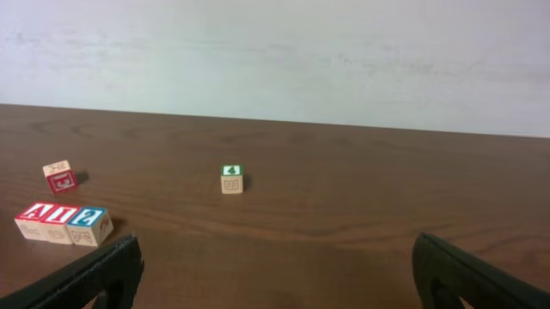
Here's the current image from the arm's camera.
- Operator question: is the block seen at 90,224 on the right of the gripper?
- Nope
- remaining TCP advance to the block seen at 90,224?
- 16.1 centimetres
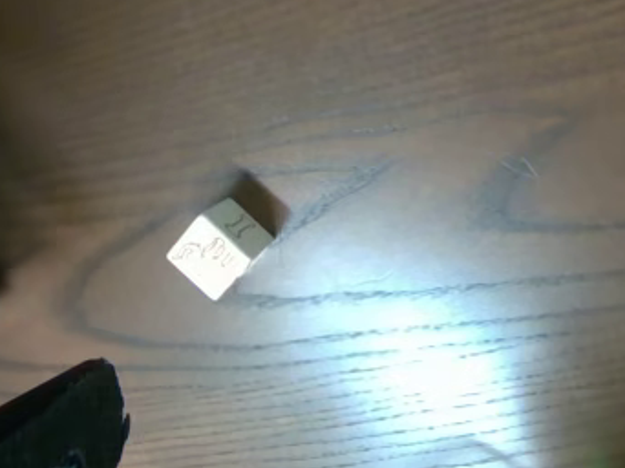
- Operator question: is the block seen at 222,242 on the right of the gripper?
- Nope
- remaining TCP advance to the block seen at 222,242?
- 15.5 centimetres
